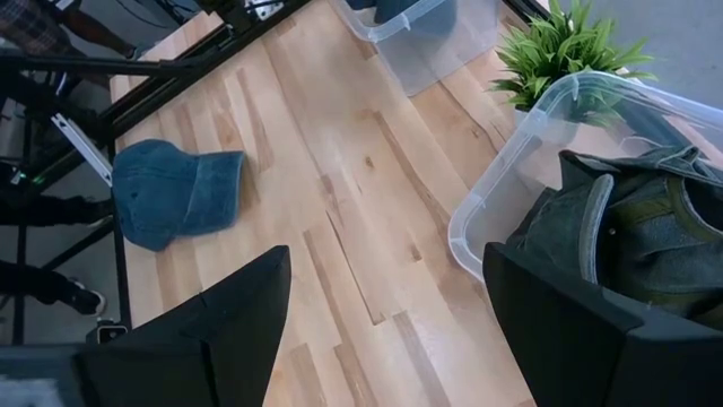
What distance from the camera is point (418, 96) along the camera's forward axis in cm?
52.6

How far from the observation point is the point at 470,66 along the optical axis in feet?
1.68

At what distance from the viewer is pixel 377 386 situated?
0.41 m

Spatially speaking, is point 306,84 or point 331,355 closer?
point 331,355

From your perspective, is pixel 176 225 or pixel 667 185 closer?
pixel 667 185

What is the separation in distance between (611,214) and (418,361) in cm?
24.7

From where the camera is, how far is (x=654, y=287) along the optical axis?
256mm

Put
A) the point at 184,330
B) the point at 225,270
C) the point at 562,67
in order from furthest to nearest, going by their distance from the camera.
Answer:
the point at 225,270, the point at 562,67, the point at 184,330

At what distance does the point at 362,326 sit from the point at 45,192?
0.79 metres

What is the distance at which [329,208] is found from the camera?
1.692 ft

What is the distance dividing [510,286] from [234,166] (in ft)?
1.69

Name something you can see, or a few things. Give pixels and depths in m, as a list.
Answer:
- dark olive hat (610, 227): 0.282 m

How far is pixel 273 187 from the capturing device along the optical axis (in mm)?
563

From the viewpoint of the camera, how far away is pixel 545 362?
0.274ft

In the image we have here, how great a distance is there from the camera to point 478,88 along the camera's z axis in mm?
496

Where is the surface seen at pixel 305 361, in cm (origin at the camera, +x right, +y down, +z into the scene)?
(-6.5, 19.5, 45.3)

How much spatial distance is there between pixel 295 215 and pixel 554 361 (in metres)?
0.47

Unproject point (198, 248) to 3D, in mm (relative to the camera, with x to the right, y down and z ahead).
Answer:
(-250, 71, 576)
